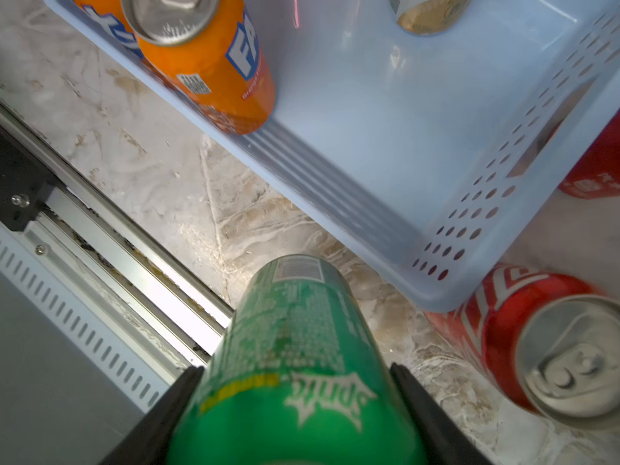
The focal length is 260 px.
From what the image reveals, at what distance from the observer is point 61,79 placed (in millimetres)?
261

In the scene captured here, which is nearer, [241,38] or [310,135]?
[241,38]

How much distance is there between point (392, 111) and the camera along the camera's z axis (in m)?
0.230

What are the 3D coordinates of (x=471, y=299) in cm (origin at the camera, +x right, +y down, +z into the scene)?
(9.0, 3.5, 15.2)

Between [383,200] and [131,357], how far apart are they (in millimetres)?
284

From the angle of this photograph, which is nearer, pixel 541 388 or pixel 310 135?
pixel 541 388

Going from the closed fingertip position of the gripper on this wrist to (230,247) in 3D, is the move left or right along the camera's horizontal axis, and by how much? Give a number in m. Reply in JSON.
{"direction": "left", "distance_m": 0.073}

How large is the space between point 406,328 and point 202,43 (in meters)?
0.243

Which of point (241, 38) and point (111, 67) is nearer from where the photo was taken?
point (241, 38)

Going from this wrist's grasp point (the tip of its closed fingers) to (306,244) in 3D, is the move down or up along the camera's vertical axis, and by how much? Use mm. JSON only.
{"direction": "up", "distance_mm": 40}

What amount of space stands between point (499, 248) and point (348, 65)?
0.183 m

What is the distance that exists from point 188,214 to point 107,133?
0.119 m

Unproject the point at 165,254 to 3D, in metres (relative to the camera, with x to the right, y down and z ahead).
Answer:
(-0.146, 0.021, 0.254)

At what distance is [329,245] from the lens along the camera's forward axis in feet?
0.785

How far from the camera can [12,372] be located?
10.44 inches

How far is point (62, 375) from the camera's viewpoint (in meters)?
0.260

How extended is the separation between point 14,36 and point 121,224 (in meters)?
0.230

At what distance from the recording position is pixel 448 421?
70mm

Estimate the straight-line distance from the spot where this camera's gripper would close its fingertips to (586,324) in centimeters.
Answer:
12.6

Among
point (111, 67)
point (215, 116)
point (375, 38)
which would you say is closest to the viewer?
point (215, 116)

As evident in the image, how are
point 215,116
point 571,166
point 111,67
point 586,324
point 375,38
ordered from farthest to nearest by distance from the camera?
point 111,67 > point 375,38 > point 215,116 > point 571,166 > point 586,324

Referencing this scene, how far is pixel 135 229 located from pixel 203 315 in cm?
10.9

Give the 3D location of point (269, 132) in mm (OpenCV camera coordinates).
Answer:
(-39, -86, 240)

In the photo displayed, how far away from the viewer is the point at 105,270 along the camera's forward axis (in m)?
0.259

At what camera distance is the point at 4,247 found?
0.265 metres

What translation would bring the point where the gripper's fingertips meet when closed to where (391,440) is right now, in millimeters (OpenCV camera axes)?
(19, -15, -46)

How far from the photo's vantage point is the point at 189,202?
9.84 inches
